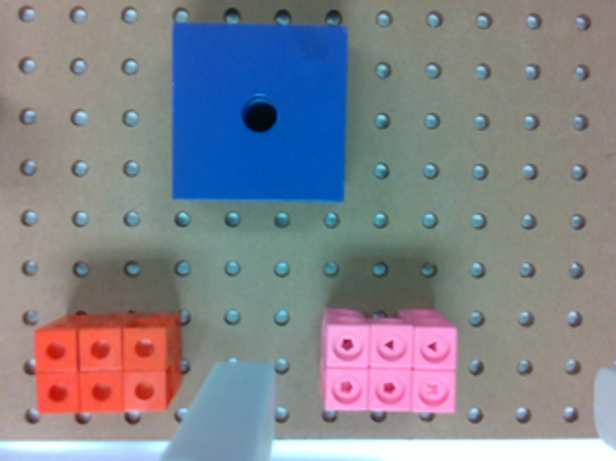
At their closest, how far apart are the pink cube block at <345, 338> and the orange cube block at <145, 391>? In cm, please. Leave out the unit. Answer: 7
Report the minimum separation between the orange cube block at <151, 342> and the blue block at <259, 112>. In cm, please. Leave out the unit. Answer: 6
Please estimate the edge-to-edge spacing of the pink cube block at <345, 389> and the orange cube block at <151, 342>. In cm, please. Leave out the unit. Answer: 7
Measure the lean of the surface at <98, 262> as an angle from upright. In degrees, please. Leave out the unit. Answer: 90
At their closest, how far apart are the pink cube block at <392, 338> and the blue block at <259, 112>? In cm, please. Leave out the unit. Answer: 6
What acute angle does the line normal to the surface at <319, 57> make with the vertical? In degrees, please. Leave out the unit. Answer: 1
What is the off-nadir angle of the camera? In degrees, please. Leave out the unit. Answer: 4
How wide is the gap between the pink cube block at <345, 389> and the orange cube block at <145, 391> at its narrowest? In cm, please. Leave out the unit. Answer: 7
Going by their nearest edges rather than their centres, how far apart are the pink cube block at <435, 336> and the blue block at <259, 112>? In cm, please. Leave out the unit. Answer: 7
